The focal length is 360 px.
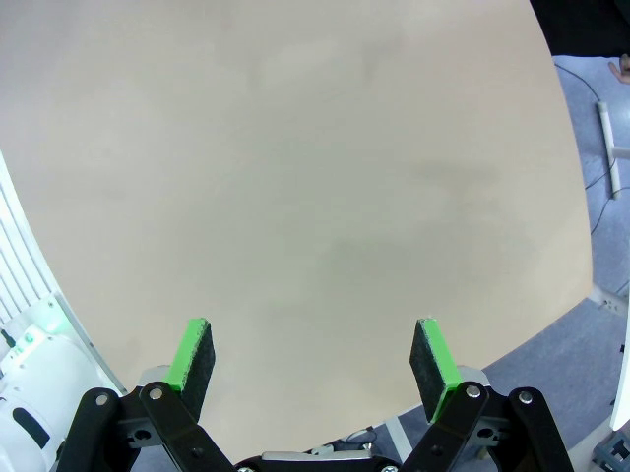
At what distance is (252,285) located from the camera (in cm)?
32.5

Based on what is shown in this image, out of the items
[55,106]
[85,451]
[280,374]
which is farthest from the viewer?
[280,374]

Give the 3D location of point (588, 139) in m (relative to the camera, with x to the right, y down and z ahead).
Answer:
(1.291, -0.498, 1.289)

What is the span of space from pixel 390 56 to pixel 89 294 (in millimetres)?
371

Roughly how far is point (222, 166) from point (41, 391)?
38.4 centimetres

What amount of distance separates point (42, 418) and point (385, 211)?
1.563 feet

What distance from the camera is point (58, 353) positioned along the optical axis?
0.406 meters

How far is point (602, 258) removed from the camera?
145.9cm

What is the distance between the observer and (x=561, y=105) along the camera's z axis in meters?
0.325

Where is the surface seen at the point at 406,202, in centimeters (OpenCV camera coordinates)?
(8.4, -3.9, 32.7)

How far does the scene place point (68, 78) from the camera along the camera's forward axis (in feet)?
0.822

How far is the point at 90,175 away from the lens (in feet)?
0.911

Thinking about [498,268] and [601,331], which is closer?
[498,268]

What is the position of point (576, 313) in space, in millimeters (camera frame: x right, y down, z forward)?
(1384, 373, 1515)

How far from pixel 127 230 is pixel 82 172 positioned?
0.072 m

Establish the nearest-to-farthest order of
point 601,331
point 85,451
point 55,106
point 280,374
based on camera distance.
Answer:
point 85,451, point 55,106, point 280,374, point 601,331

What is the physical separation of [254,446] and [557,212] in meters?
0.460

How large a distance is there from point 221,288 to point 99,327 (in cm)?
14.4

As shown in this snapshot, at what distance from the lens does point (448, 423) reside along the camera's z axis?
75 millimetres

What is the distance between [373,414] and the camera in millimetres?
384

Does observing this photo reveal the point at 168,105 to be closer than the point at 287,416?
Yes

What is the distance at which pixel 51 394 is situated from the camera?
0.344m

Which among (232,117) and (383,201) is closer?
(232,117)
